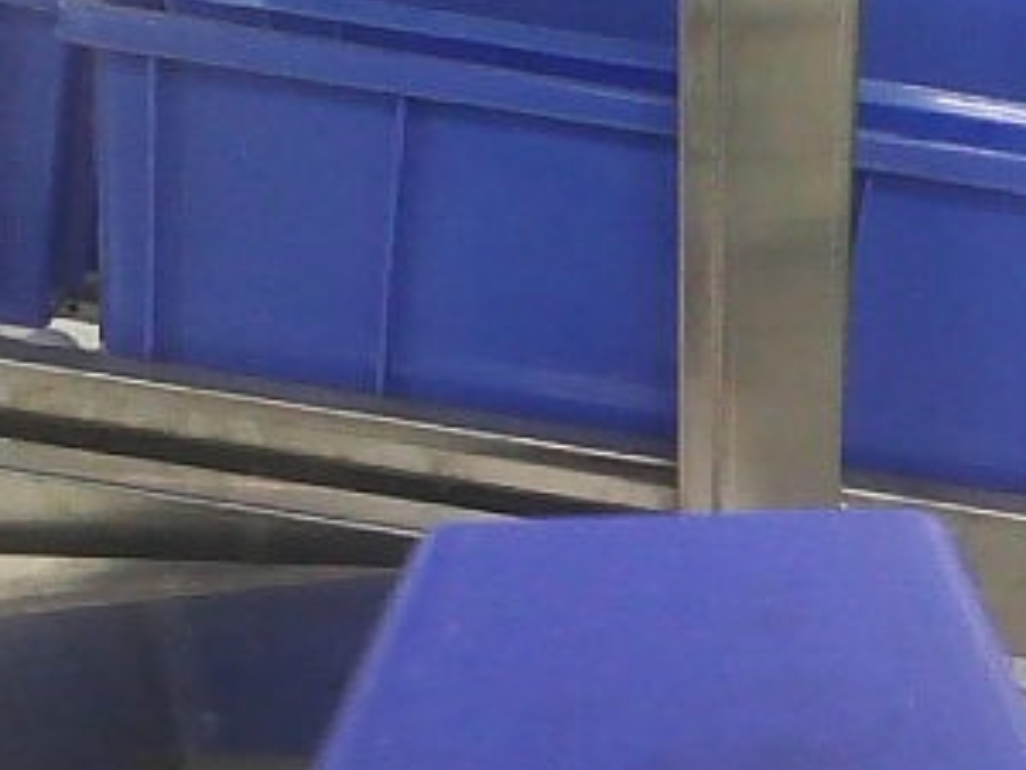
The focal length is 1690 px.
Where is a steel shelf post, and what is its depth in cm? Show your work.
Location: (771, 53)
Edge pixels: (678, 75), (856, 75)
Span in pixels = 856 - 678 = 178 px
Real span ~ 6.7 cm
Depth = focal length * real span / span in pixels = 1690 * 6.7 / 178 = 63.6 cm
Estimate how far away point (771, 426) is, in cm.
68.4
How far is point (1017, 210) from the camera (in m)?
0.696
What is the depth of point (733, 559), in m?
0.108
